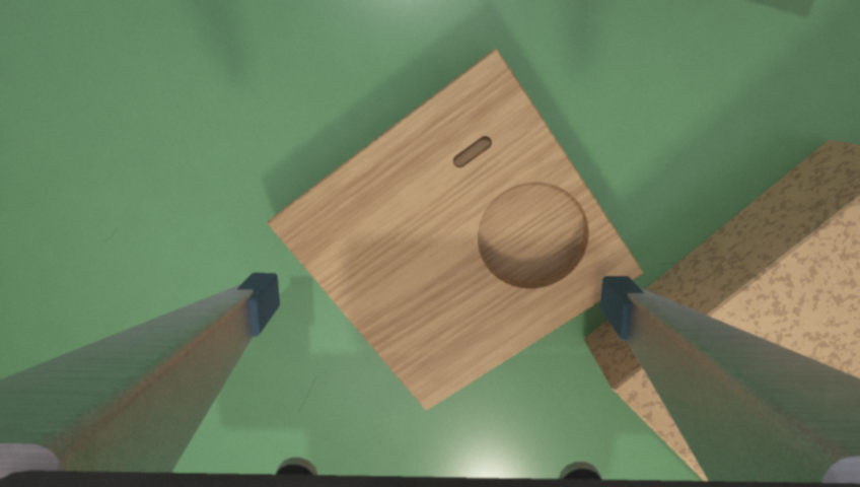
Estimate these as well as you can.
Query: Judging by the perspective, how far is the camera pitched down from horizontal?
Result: 73 degrees
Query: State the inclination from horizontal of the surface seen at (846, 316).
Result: 0 degrees
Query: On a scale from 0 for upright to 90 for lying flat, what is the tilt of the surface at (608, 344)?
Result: 0 degrees
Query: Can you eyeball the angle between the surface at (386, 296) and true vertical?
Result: 90 degrees
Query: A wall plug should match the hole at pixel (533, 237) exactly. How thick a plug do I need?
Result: 4 centimeters
